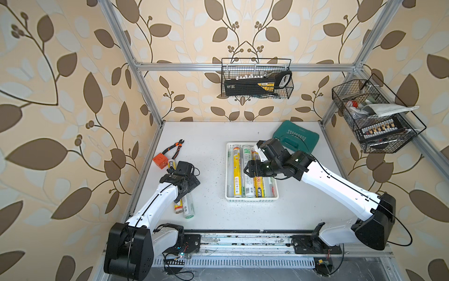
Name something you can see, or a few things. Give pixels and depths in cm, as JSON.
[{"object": "green plastic tool case", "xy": [293, 135], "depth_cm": 108.9}, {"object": "red black pliers", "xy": [179, 144], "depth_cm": 109.5}, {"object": "orange red cube", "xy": [160, 160], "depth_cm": 96.9}]
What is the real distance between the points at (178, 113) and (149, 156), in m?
0.34
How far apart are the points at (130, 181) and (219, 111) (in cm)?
68.4
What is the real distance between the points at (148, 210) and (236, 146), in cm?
61.4
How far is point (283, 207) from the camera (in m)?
0.86
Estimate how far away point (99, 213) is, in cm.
71.8
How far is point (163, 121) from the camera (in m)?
1.27
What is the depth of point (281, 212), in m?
0.84
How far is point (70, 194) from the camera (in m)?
0.59
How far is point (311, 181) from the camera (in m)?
0.50
